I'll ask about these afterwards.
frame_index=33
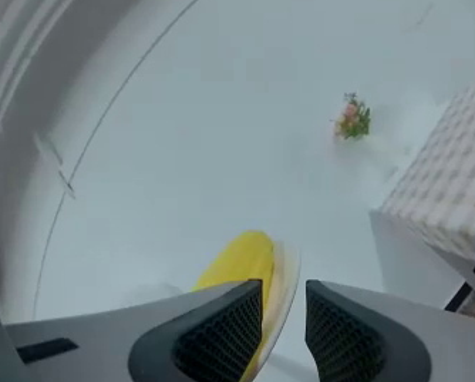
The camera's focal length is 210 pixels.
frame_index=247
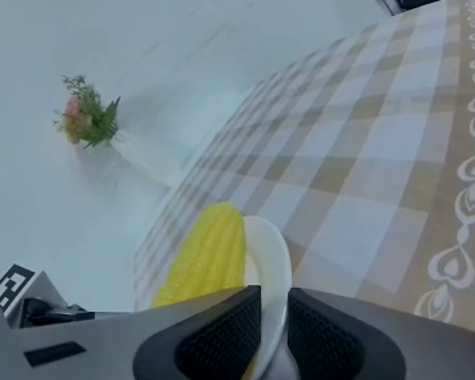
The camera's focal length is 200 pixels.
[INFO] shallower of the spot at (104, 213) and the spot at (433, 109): the spot at (433, 109)
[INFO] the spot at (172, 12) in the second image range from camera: 0.534 m
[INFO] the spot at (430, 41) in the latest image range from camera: 0.109 m
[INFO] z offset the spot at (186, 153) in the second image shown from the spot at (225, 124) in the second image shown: 0.132 m
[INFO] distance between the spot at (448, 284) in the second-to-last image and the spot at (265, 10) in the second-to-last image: 1.603 m
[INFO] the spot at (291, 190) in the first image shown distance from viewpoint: 0.844 m
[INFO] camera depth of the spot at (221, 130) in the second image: 0.512 m
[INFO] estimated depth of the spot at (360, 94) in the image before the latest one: 0.726 m
